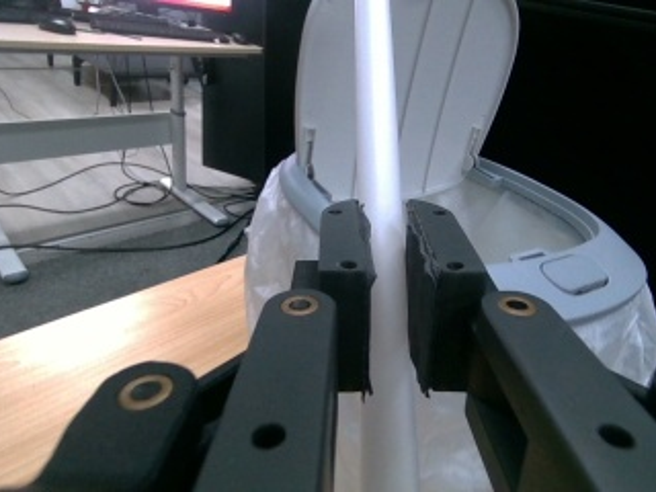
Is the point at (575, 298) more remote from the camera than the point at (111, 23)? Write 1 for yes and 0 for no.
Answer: 0
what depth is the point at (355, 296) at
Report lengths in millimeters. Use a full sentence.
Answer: The camera's distance to the point at (355, 296) comes out to 84 mm.
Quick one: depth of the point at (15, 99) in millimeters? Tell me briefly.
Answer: The point at (15, 99) sits 2925 mm from the camera.
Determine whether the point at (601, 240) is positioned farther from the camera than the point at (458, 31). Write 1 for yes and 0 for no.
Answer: 0
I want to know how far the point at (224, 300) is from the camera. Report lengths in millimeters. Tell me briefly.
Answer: The point at (224, 300) is at a depth of 547 mm.
